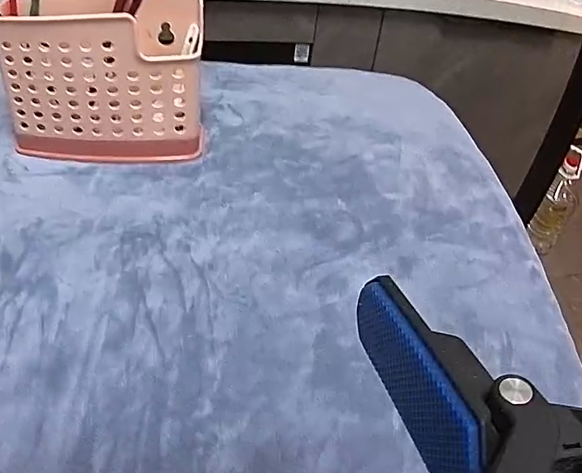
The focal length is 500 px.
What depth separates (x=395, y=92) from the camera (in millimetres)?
613

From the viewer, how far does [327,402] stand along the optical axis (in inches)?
12.80

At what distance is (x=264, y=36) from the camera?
0.809 metres

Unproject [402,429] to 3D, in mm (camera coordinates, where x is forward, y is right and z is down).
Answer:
(318, 81, 130)

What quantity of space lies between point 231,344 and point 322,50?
65.3cm

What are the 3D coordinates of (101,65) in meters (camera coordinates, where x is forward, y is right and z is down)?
(0.382, -0.157, -0.143)

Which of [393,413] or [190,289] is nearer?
[393,413]

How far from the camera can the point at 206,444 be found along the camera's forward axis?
11.54 inches

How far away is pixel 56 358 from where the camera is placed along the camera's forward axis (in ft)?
1.017

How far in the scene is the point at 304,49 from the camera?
0.844 metres

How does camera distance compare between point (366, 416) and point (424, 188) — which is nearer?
point (366, 416)

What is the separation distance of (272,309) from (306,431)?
0.317 feet

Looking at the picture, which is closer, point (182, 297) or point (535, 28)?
point (182, 297)

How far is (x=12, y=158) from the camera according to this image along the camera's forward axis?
0.433 m

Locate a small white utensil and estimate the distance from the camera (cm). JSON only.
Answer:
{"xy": [191, 40], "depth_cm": 43.1}

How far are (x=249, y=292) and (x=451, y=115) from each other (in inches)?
14.46

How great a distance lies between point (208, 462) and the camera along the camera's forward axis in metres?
0.286

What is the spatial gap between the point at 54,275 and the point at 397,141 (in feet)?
1.190
